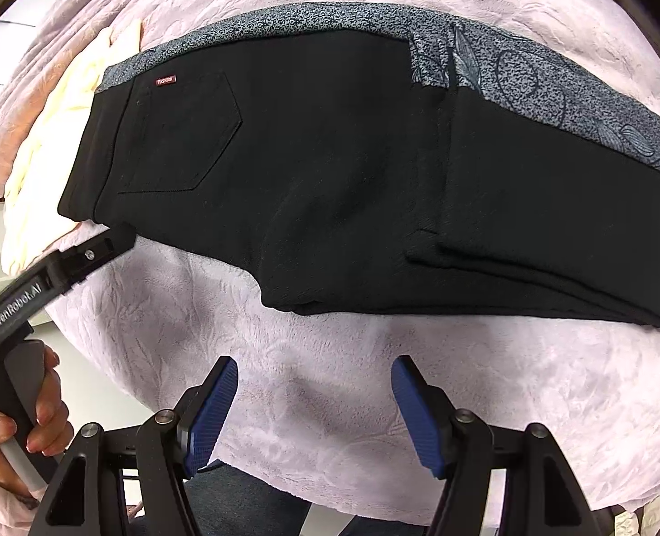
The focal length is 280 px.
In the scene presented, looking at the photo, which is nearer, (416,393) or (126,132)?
(416,393)

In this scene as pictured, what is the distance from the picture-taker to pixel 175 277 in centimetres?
20.1

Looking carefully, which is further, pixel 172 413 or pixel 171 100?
pixel 171 100

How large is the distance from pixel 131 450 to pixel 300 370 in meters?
0.124

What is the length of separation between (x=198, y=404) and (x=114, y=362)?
0.222 m

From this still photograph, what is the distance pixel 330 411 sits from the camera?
161mm

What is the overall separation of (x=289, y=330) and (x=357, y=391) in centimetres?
5.8

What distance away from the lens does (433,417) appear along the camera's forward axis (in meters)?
0.076

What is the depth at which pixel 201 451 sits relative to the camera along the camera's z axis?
2.65 inches

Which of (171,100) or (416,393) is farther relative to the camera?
(171,100)

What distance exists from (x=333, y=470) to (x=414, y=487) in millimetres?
60

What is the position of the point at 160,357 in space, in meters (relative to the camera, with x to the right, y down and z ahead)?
(-0.150, 0.078, 0.206)

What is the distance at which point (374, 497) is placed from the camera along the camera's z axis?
0.496ft

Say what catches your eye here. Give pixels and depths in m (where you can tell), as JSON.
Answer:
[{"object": "lilac blanket", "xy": [321, 379], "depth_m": 0.166}, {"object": "small red label", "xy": [162, 80]}]

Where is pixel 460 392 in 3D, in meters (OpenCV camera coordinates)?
(0.078, 0.072, 0.140)

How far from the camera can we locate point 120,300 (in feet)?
0.707

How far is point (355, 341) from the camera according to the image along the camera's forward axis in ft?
0.532

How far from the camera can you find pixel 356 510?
0.522 feet
